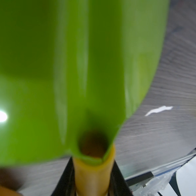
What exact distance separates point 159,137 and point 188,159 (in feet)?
1.093

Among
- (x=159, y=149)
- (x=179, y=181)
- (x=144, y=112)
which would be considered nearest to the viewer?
(x=144, y=112)

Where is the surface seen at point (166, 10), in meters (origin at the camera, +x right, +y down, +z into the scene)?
(0.031, -0.037, 0.050)

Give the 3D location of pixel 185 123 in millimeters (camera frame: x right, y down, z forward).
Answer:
(117, 32, 150)

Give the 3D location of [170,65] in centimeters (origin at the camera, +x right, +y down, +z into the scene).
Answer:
(4.7, -2.0, 7.3)

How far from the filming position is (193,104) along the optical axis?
123 mm

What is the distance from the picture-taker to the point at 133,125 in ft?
0.334

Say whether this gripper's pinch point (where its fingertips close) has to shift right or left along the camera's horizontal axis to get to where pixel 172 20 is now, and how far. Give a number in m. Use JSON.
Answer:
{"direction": "right", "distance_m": 0.038}

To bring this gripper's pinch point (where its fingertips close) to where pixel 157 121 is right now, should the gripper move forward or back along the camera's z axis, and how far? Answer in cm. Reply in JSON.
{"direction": "forward", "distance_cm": 2.1}

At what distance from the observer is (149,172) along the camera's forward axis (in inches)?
9.90

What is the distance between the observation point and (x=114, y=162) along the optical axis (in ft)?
0.275

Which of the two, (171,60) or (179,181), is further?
(179,181)

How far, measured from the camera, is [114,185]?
0.064m

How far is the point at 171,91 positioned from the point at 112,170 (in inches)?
2.88

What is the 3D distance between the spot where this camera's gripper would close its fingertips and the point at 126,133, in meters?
0.037

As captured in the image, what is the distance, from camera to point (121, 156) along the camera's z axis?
0.136m

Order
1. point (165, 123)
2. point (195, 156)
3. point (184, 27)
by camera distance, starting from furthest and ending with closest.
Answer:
point (195, 156)
point (165, 123)
point (184, 27)

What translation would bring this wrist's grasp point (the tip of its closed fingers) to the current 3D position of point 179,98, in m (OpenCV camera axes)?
(0.078, -0.050, 0.009)

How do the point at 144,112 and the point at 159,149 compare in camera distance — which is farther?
the point at 159,149

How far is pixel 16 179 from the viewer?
0.084 m

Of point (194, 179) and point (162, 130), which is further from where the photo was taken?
point (194, 179)

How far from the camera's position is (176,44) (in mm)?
64

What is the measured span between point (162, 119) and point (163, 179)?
37.5cm

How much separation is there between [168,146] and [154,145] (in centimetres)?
5.2

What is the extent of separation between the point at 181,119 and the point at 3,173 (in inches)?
7.13

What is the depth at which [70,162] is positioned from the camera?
0.275 ft

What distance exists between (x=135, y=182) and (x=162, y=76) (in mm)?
231
